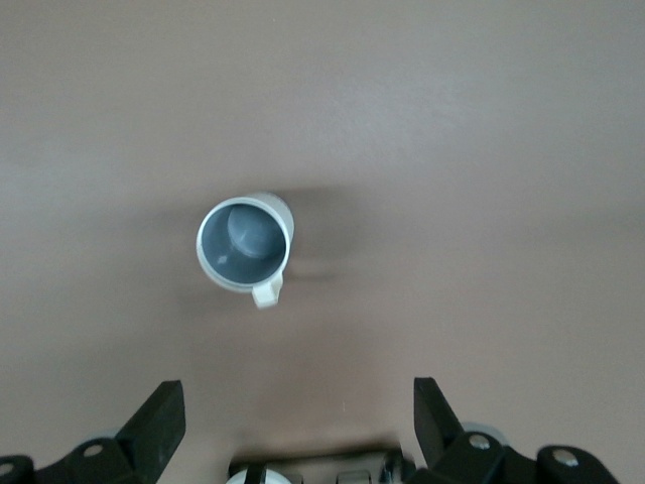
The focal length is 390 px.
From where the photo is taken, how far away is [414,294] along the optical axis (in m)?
0.455

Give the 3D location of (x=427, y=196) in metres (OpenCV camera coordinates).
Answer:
(0.114, -0.052, 0.431)

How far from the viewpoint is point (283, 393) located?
1.585 ft

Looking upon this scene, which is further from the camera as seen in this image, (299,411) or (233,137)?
(299,411)

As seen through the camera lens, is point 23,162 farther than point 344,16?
Yes

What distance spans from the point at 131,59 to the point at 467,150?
0.367 meters

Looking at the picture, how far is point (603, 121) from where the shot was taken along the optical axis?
0.410 meters

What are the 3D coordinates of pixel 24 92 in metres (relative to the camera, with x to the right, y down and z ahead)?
(-0.320, -0.161, 0.412)

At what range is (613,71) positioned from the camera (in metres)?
0.399

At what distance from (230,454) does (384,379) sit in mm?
224

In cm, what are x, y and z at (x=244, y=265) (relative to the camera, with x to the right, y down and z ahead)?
(-8.6, 2.4, 41.6)

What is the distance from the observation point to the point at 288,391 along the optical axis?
1.583 feet

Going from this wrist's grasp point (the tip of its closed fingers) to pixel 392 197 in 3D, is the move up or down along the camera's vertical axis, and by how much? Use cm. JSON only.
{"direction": "up", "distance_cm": 11.1}

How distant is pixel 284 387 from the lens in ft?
1.580

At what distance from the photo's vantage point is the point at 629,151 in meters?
0.416

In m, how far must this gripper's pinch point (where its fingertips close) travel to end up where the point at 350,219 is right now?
0.291

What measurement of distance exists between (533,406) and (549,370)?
0.170 feet

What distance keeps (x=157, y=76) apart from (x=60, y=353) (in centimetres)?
35.2

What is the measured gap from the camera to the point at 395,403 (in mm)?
484

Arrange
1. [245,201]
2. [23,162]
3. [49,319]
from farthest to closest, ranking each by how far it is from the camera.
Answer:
[49,319] > [23,162] > [245,201]

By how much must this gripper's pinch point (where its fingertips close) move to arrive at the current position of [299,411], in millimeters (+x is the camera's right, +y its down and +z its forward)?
(-21, 151, 324)

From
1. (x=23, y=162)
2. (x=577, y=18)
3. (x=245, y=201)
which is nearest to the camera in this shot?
(x=245, y=201)

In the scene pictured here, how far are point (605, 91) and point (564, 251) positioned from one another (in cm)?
17.3

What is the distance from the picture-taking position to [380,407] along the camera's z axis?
48.5cm

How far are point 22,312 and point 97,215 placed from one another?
0.158 meters

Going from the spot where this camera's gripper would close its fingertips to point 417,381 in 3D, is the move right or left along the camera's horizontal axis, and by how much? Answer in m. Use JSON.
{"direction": "right", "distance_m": 0.044}
